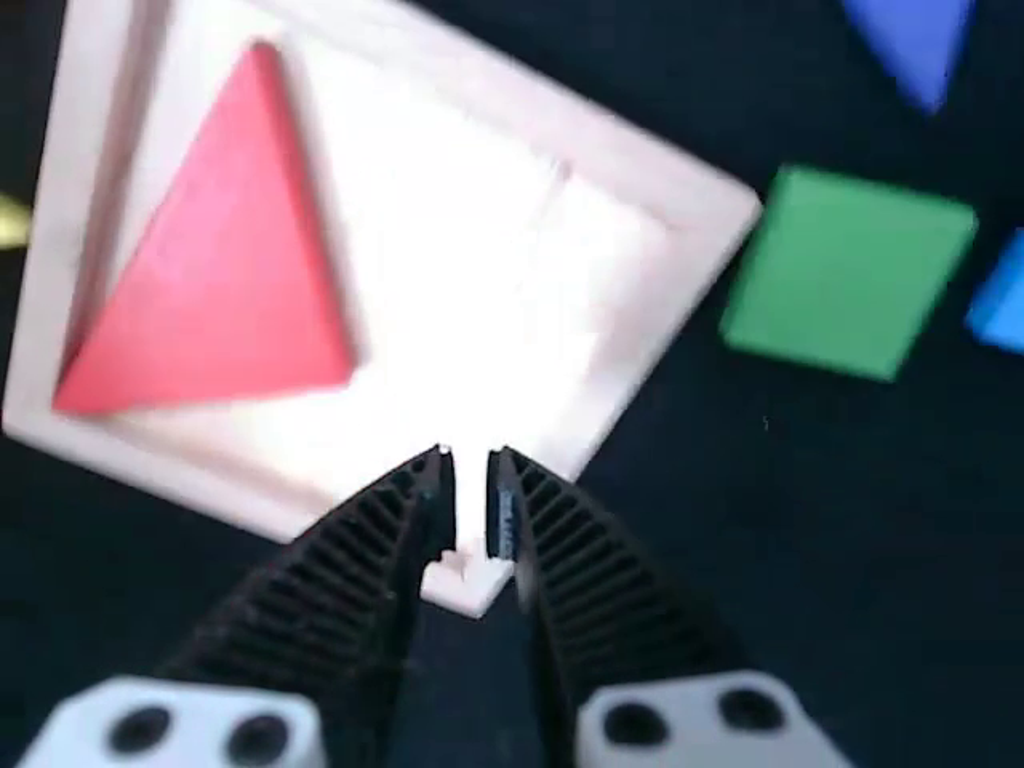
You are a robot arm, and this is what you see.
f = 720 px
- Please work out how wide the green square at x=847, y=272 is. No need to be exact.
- Around 4 centimeters
